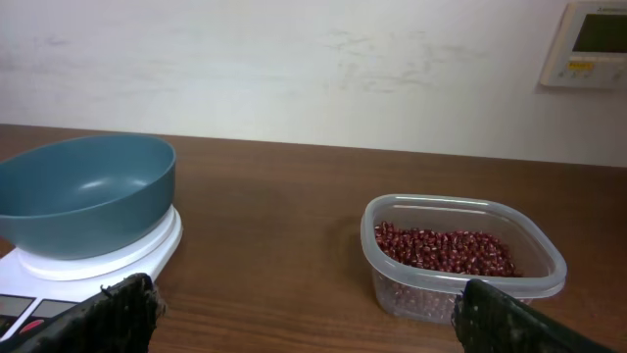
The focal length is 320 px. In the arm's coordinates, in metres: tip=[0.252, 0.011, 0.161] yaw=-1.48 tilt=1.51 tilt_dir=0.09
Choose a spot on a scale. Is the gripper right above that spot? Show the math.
Scale: at (46, 284)
Going straight down, the gripper lands: below the image
Error right in the image ≈ -0.236 m
Error up in the image ≈ 0.135 m
Image right, in the arm's axes = (cos(yaw), sin(yaw)) = (cos(-1.48), sin(-1.48)) = (0.091, -0.996)
Image up, in the arm's axes = (-sin(yaw), cos(yaw)) = (0.996, 0.091)
Move = error right × image right + error up × image up = -0.236 × (0.091, -0.996) + 0.135 × (0.996, 0.091) = (0.113, 0.247) m
New position = tip + move = (0.252, 0.011) + (0.113, 0.247) = (0.365, 0.258) m
Length of the move = √(0.113² + 0.247²) = 0.272 m
Lined up (within 0.02 m)? 0.272 ≥ 0.02, so no
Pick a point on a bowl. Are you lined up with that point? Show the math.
Bowl: at (88, 185)
Going straight down, the gripper lands: below the image
Error right in the image ≈ -0.263 m
Error up in the image ≈ 0.255 m
Image right, in the arm's axes = (cos(yaw), sin(yaw)) = (cos(-1.48), sin(-1.48)) = (0.091, -0.996)
Image up, in the arm's axes = (-sin(yaw), cos(yaw)) = (0.996, 0.091)
Move = error right × image right + error up × image up = -0.263 × (0.091, -0.996) + 0.255 × (0.996, 0.091) = (0.230, 0.285) m
New position = tip + move = (0.252, 0.011) + (0.230, 0.285) = (0.482, 0.296) m
Length of the move = √(0.230² + 0.285²) = 0.366 m
Lined up (within 0.02 m)? 0.366 ≥ 0.02, so no
